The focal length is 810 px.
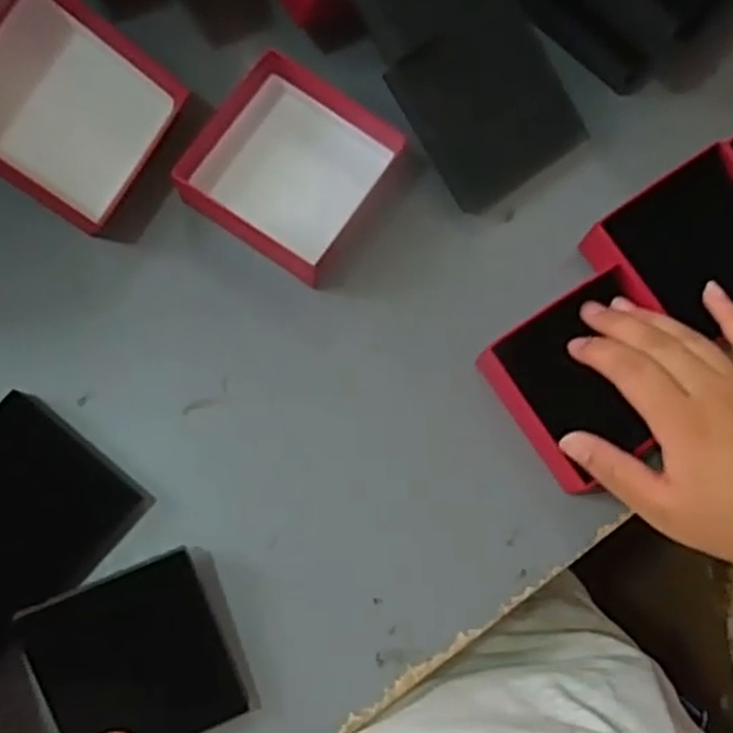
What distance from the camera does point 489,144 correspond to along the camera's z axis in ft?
1.484

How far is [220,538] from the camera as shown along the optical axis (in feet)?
1.340

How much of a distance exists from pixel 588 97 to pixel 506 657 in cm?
32.1

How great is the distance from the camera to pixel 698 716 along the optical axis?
19.61 inches

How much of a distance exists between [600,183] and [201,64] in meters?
0.230

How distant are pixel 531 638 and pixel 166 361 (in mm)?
256

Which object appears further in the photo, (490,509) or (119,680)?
(490,509)

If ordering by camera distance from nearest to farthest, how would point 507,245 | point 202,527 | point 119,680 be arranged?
point 119,680 < point 202,527 < point 507,245

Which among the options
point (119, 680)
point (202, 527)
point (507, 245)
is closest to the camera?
point (119, 680)

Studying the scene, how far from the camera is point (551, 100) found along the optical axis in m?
0.464

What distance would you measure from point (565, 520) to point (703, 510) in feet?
0.248

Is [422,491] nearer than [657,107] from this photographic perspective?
Yes

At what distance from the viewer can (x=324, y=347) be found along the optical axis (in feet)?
1.436

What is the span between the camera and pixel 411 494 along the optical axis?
0.424 metres

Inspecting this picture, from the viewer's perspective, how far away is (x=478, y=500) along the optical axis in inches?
16.62

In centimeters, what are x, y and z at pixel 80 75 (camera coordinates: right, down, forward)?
(-14.6, -14.7, 43.2)

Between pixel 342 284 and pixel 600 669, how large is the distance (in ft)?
0.821

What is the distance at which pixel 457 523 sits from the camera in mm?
420

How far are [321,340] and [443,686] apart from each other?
0.194m

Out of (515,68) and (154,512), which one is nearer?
(154,512)

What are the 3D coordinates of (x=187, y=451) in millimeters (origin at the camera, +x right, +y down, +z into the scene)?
(-92, 45, 420)

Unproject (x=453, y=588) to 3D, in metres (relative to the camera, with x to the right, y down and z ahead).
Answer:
(0.046, 0.116, 0.412)

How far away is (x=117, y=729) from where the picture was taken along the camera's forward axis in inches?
14.53
